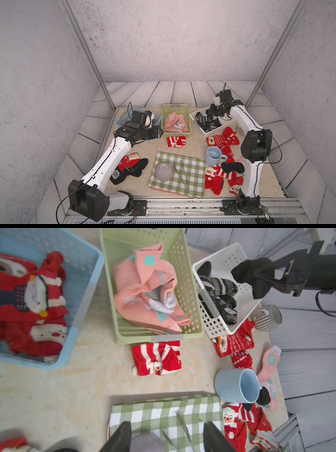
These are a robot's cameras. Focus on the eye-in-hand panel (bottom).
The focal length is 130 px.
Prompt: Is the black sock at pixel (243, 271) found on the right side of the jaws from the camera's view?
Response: Yes

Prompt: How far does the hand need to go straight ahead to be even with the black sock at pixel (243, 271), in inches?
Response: Approx. 12.3 in

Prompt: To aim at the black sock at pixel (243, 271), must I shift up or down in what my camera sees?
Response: Up

